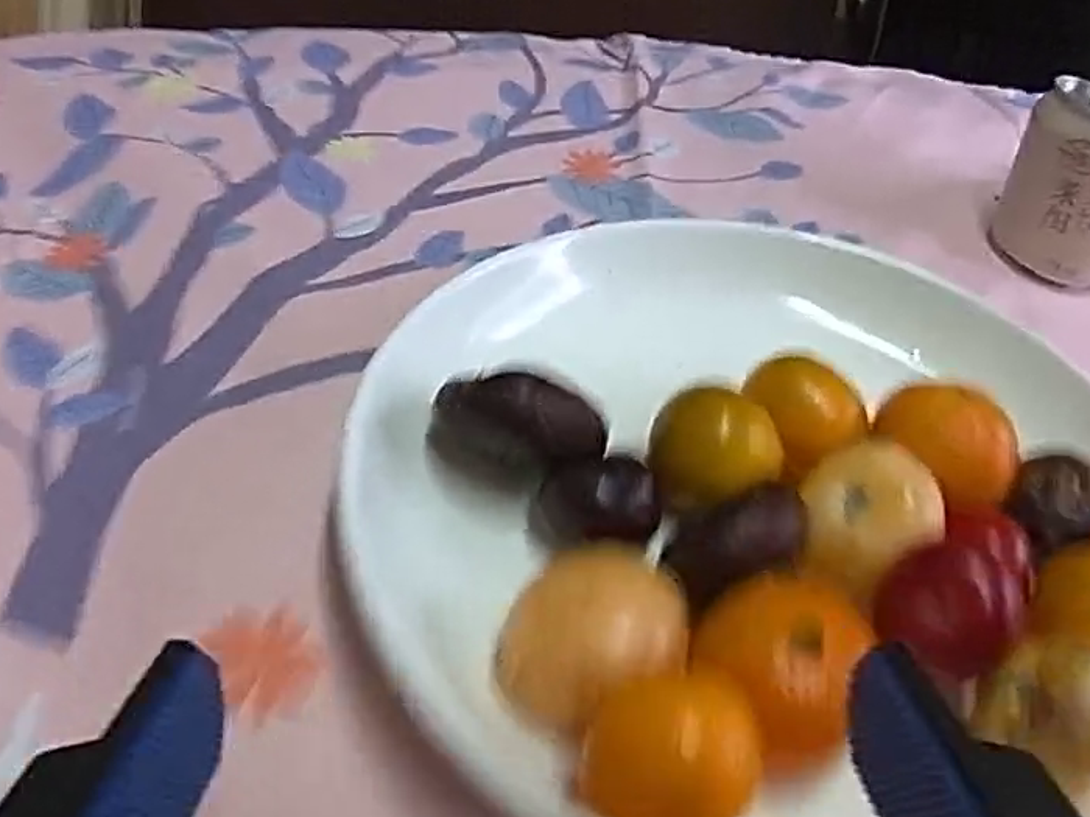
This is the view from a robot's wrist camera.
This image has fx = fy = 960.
**Question:** Tell me the width of the dark brown fruit near (508, 427) in the real world. Say it as you would aloud.
**Answer:** twenty-eight millimetres

**Question:** If you measured the dark brown fruit near (508, 427) with a tape, what would you get along its longest side? Say it as you would aloud.
**Answer:** forty-six millimetres

**Question:** hey which is further back, the white plate or the dark brown fruit near (508, 427)
**Answer:** the white plate

